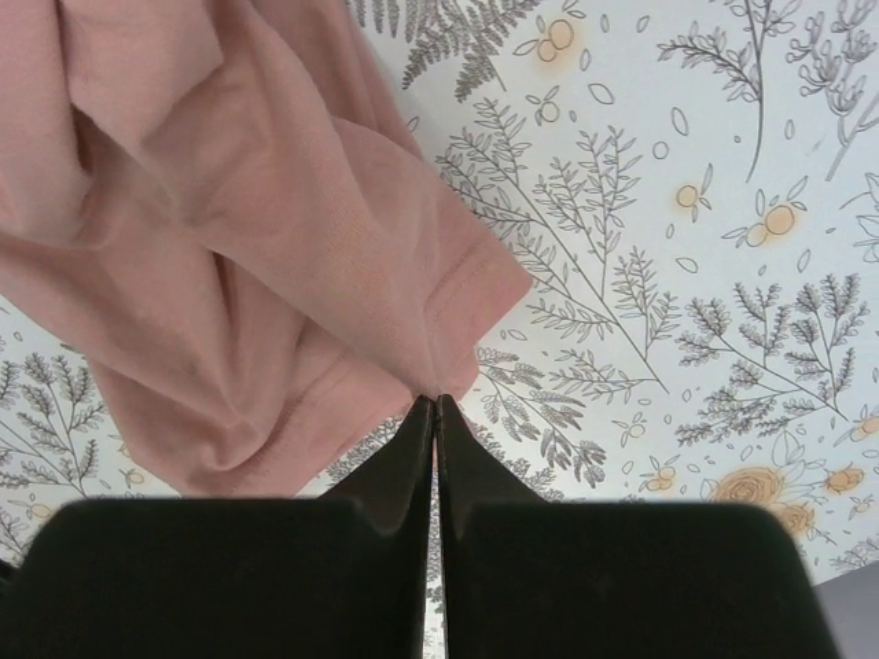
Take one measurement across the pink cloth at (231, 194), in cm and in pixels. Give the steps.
True span ≈ 14.1 cm
Endpoints: (42, 324), (386, 90)
Apparent span = √((386 - 42)² + (324 - 90)²) = 416 px
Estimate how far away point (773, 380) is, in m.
0.256
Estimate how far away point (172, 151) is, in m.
0.144
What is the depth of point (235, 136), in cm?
15.4
